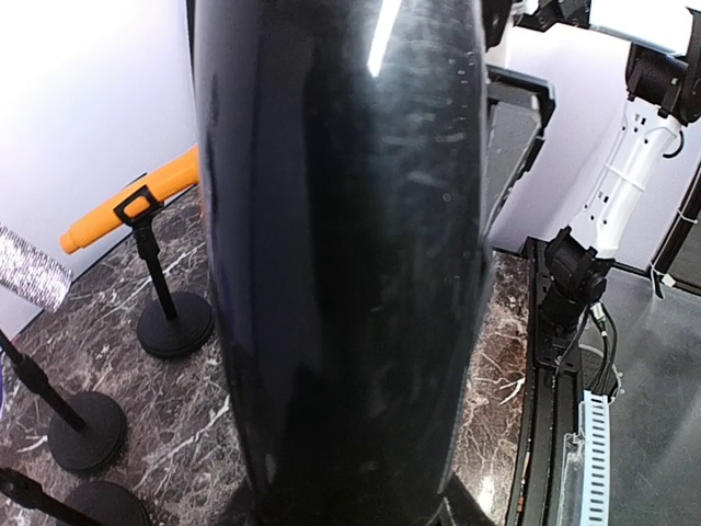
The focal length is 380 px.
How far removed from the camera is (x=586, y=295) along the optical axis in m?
0.411

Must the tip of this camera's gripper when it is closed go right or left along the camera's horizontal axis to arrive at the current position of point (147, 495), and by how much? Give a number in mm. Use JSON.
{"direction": "left", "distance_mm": 203}

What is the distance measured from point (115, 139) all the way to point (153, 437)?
1.714 ft

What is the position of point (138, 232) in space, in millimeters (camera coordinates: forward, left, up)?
(368, 220, 35)

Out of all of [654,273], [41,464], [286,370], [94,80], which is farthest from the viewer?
[654,273]

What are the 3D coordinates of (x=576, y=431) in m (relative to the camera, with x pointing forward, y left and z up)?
(0.361, -0.284, -0.200)

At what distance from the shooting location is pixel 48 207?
483 mm

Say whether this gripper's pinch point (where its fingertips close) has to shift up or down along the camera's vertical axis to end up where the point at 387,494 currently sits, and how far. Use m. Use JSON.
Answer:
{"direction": "up", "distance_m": 0.017}

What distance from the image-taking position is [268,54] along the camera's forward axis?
3.6cm

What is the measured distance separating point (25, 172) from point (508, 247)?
87.7 cm

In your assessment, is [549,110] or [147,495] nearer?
[549,110]

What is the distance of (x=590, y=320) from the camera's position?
49.3 cm

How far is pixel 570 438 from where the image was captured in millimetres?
354

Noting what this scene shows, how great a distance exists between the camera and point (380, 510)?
0.174 ft

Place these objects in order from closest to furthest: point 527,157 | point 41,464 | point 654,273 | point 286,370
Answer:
1. point 286,370
2. point 527,157
3. point 41,464
4. point 654,273

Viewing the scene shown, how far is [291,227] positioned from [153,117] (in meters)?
0.772

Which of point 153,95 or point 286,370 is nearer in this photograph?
point 286,370

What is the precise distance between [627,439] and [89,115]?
3.072ft

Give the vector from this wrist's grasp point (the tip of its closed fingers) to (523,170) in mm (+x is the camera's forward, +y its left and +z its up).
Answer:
(40, -69, 91)

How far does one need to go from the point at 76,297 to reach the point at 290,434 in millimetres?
632

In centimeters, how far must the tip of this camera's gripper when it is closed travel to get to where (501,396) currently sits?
38.8

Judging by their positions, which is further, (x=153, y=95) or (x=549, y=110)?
(x=153, y=95)

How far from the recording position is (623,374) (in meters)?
0.418

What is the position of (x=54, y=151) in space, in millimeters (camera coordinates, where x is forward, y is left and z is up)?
(465, 463, 182)

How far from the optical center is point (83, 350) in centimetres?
43.6

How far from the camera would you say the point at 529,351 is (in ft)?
1.522

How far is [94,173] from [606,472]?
88.4cm
